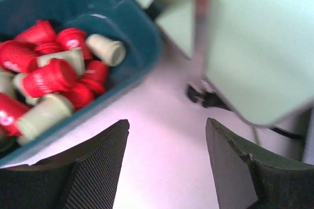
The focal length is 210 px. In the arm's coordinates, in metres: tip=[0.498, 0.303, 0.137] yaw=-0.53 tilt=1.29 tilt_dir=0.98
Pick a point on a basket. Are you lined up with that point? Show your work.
Basket: at (121, 23)
Spot straight below the gripper: (145, 152)
Error right in the image ≈ -0.045 m
Error up in the image ≈ 0.175 m
Image right, in the arm's axes = (cos(yaw), sin(yaw)) = (cos(-0.53), sin(-0.53)) = (0.863, -0.506)
Image up, in the arm's axes = (-sin(yaw), cos(yaw)) = (0.506, 0.863)
Move = error right · image right + error up · image up = -0.045 · (0.863, -0.506) + 0.175 · (0.506, 0.863) = (0.050, 0.174) m
Target = tip + move = (0.498, 0.303) + (0.050, 0.174) = (0.548, 0.477) m
Length of the move = √(0.050² + 0.174²) = 0.181 m
Lined up (within 0.02 m)? 0.181 ≥ 0.02, so no
